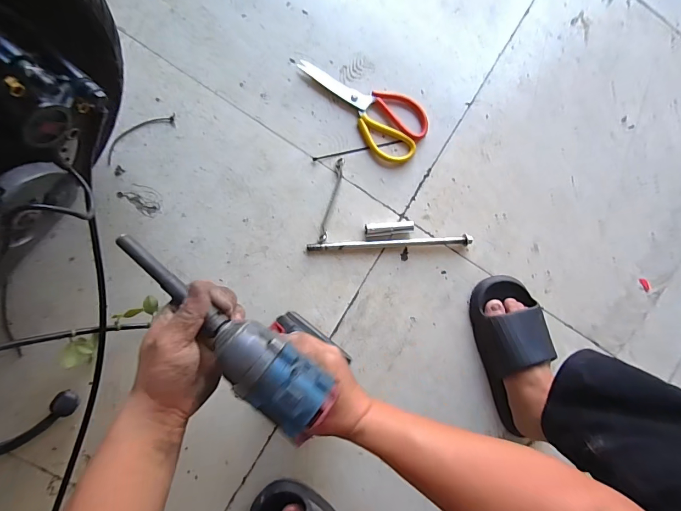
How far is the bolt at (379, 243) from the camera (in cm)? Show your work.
Edge pixels: (306, 246), (473, 239)
Physical size parallel to the image plane ≈ 27.6 cm
Size in pixels = √((473 - 306)² + (246 - 239)²) = 167 px
Focal length ≈ 360 px
Distance from the camera = focal length · physical size / size in pixels = 360 · 27.6 / 167 = 59.5 cm
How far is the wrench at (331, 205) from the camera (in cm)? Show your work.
Edge pixels: (342, 158), (321, 244)
Physical size parallel to the image plane ≈ 14.3 cm
Size in pixels = √((342 - 321)² + (244 - 158)²) = 89 px
Distance from the camera = focal length · physical size / size in pixels = 360 · 14.3 / 89 = 57.8 cm
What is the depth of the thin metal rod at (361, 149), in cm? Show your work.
Edge pixels: (312, 159), (399, 142)
Physical size parallel to the image plane ≈ 14.8 cm
Size in pixels = √((399 - 312)² + (159 - 142)²) = 89 px
Distance from the camera = focal length · physical size / size in pixels = 360 · 14.8 / 89 = 59.9 cm
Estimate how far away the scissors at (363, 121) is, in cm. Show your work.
Edge pixels: (302, 59), (394, 165)
Physical size parallel to the image plane ≈ 23.1 cm
Size in pixels = √((394 - 302)² + (165 - 59)²) = 140 px
Distance from the camera = focal length · physical size / size in pixels = 360 · 23.1 / 140 = 59.4 cm
